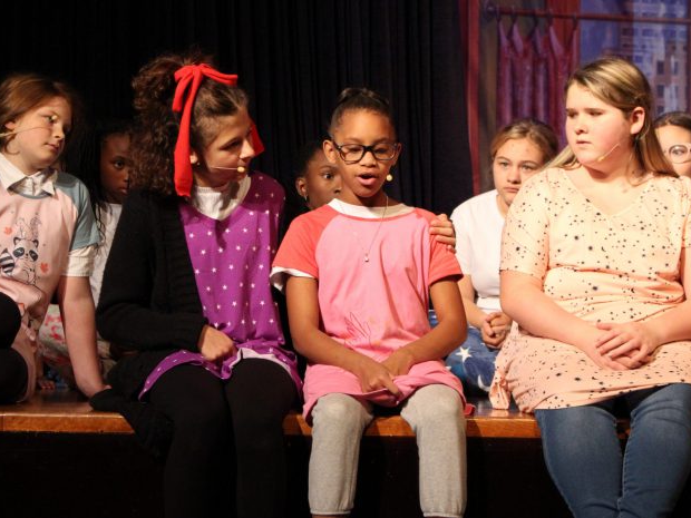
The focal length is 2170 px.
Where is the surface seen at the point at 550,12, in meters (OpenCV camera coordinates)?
(0.80, -0.96, 8.48)

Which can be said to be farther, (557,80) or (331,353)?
(557,80)

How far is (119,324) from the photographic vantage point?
4621 mm

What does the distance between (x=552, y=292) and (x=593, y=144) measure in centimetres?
33

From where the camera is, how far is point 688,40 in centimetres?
879

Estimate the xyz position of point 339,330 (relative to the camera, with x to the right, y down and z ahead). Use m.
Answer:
(-0.01, 0.15, 4.56)

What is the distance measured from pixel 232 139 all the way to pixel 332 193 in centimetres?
192

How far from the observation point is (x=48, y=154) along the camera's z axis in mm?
5070

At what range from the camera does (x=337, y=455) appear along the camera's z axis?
4.07 m

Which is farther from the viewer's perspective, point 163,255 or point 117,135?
point 117,135

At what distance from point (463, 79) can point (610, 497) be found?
4.19 m

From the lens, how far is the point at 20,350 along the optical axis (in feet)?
16.4

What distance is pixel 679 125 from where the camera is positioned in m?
5.71

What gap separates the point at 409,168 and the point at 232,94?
122 inches

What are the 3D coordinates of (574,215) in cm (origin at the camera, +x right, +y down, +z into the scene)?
(48, -9, 461)

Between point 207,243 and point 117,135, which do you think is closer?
point 207,243

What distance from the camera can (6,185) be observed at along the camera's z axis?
506 centimetres

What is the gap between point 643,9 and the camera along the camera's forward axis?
28.6 feet

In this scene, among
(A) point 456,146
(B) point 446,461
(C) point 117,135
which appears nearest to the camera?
(B) point 446,461

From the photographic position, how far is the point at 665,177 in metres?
4.73

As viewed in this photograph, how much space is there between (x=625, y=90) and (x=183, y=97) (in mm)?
977

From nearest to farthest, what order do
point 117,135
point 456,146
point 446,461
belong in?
point 446,461, point 117,135, point 456,146

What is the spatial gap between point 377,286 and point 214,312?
362 millimetres
